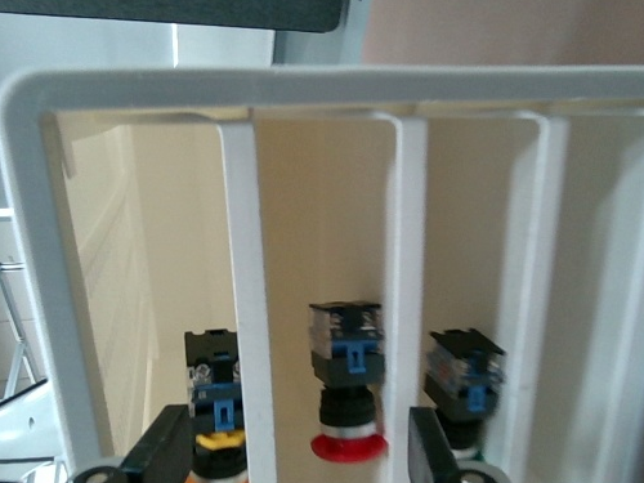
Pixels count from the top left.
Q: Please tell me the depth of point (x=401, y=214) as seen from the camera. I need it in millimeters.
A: 200 mm
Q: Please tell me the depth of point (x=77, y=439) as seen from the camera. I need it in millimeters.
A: 177 mm
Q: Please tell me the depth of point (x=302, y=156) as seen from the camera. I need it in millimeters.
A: 235 mm
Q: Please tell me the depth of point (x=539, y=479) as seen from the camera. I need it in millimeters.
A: 324 mm
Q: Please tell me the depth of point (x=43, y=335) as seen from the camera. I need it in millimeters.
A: 165 mm
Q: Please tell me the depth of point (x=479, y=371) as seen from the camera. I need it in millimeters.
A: 258 mm
